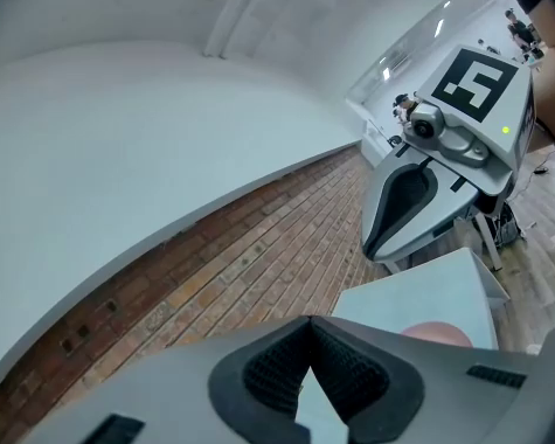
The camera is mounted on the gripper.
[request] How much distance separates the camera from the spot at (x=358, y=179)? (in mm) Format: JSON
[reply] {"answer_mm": 1893}
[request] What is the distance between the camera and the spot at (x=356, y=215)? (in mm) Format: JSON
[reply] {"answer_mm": 1439}
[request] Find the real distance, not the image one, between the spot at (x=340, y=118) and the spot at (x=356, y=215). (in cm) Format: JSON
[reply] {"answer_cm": 180.6}
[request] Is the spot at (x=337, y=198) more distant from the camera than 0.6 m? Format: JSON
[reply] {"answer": true}
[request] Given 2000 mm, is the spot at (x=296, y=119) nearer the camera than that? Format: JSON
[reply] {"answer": true}
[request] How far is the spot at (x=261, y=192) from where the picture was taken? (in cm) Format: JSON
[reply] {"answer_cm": 99.4}
